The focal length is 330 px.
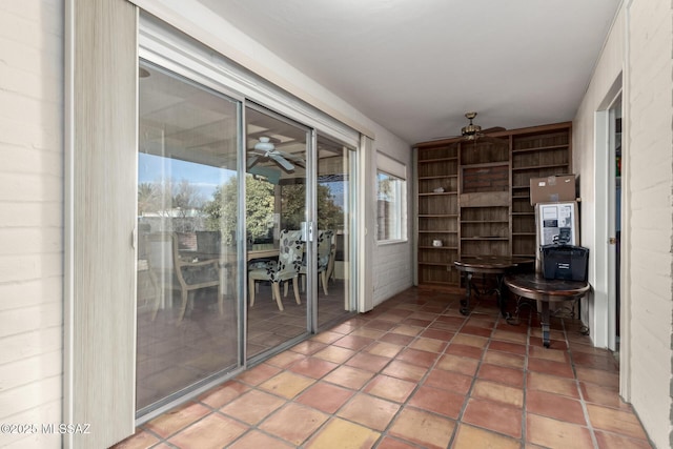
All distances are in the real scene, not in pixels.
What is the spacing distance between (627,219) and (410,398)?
1798 millimetres

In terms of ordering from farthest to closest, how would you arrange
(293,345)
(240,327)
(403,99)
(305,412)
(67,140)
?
(403,99)
(293,345)
(240,327)
(305,412)
(67,140)

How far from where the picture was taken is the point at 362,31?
243cm

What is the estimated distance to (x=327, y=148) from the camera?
371 cm

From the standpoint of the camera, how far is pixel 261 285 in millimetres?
2898

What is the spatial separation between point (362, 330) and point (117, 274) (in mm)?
2515

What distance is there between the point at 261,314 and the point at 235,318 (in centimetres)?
42

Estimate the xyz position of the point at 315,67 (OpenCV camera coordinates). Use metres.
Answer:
(-0.19, -1.44, 3.00)

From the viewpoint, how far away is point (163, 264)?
2.04 meters

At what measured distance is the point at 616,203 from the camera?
309 cm

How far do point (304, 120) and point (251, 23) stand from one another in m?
1.00

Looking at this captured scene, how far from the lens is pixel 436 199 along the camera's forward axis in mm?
5914

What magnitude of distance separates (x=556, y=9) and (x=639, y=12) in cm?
50

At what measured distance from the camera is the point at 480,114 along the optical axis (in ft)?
14.0

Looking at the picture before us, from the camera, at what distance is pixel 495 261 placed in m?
4.33

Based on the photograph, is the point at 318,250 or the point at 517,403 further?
the point at 318,250

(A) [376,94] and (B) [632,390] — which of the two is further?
(A) [376,94]

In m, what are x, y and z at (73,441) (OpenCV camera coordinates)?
(-1.23, 1.01, 1.52)

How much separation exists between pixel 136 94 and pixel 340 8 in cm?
139

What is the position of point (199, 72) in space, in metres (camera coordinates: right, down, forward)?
(-0.92, -1.02, 2.18)

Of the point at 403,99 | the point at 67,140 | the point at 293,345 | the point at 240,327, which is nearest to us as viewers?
the point at 67,140

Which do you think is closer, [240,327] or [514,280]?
[240,327]

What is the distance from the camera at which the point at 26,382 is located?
55.8 inches
